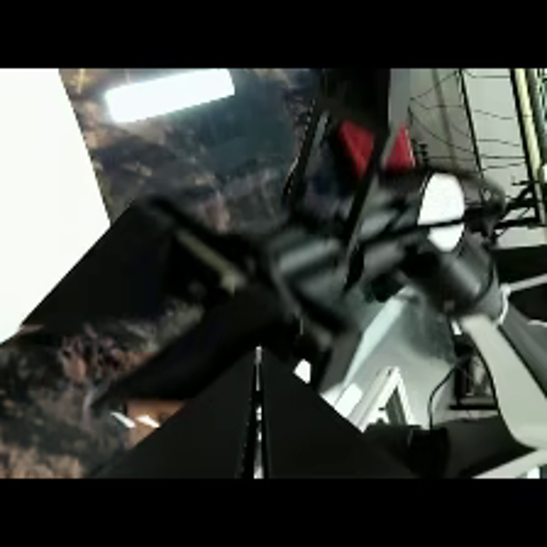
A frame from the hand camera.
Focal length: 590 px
Prompt: I want the depth gap: how far behind the spot at pixel (x=433, y=391) is the spot at pixel (x=526, y=91)? Answer in inches. Number only.
Response: 44.0

Prompt: Distance, the spot at pixel (x=433, y=391) to the spot at pixel (x=416, y=328)? Answer in inches. Number only.
Response: 6.0

Prompt: How much farther than the spot at pixel (x=220, y=101) is the spot at pixel (x=401, y=338) from the camera? Answer in inches. Number only.
Response: 13.3

